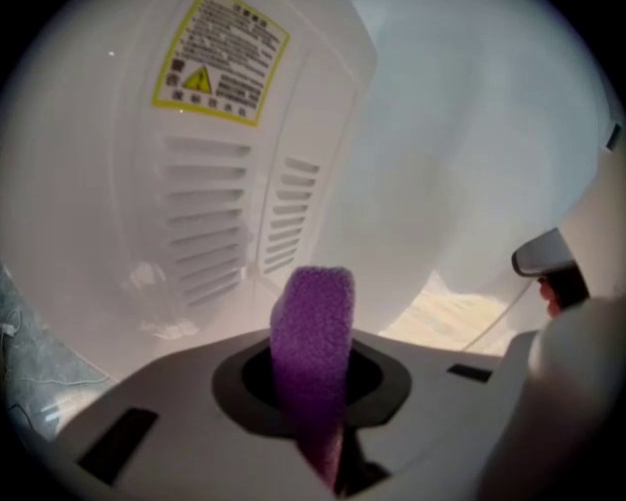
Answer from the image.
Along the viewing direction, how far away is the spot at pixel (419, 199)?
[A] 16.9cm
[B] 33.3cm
B
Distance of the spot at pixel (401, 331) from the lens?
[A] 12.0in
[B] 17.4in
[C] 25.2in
B
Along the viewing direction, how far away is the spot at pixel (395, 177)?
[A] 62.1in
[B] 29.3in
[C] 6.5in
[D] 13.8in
D
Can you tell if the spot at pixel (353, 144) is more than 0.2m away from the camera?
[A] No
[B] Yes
B
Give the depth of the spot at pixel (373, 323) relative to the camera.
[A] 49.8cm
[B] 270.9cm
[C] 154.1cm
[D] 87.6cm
A
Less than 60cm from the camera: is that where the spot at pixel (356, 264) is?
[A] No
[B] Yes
B
